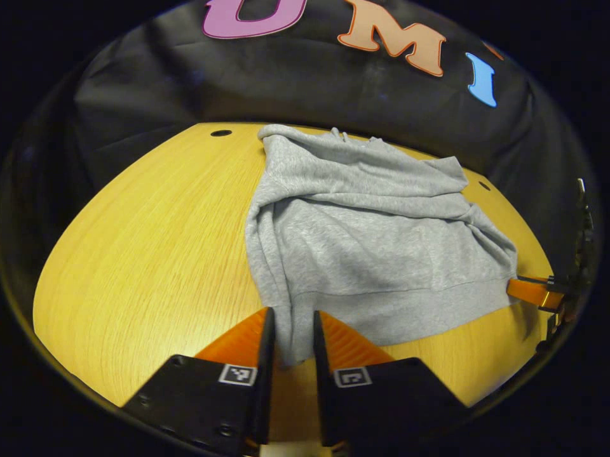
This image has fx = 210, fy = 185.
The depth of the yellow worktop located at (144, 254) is 16.0 cm.
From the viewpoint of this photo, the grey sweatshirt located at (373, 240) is 20.7 cm away.
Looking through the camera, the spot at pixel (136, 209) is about 20.3 cm away.
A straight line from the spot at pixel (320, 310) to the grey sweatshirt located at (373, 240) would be 10.6 cm long.
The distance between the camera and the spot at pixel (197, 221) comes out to 20.3 cm.
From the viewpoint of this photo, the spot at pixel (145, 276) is 14.4 cm away.
